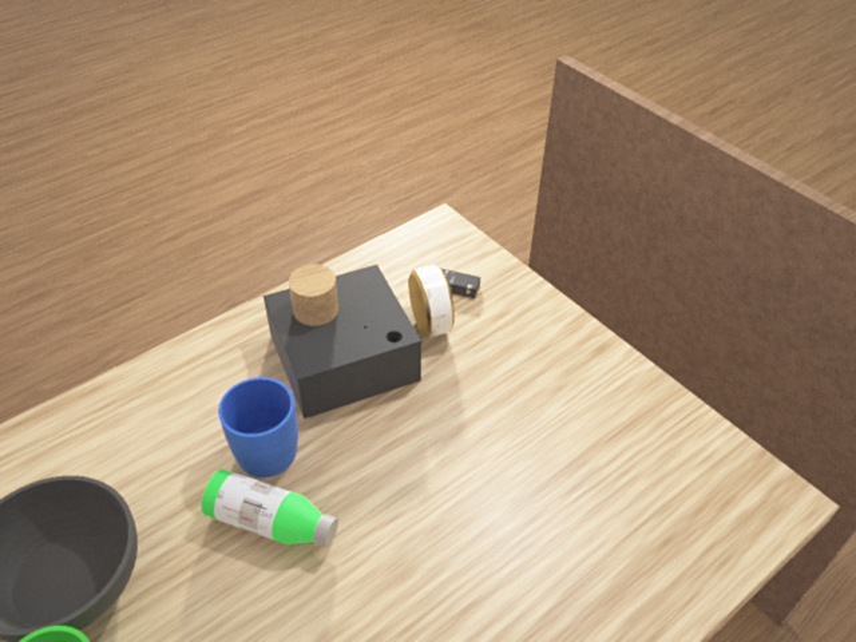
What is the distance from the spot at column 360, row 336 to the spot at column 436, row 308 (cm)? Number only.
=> 10.1
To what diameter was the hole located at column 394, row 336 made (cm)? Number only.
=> 1.9
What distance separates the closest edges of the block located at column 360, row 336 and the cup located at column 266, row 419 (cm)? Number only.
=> 2.0
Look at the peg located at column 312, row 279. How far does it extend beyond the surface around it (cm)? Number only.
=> 4.7
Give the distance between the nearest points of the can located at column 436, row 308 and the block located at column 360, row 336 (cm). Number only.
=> 2.6
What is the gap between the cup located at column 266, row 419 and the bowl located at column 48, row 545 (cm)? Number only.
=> 11.2
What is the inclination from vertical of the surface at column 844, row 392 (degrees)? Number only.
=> 0
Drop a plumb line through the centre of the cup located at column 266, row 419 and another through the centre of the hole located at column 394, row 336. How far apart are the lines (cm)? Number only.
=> 17.6
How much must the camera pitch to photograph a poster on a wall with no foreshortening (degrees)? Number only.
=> 46
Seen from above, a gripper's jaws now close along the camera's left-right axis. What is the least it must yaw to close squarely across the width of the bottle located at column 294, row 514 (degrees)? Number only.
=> 71
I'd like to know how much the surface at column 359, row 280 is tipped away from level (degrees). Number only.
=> 0
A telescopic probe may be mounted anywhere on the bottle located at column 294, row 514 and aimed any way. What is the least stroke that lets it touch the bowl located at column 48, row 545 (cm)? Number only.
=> 6.3
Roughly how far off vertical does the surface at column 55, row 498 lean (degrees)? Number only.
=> 15
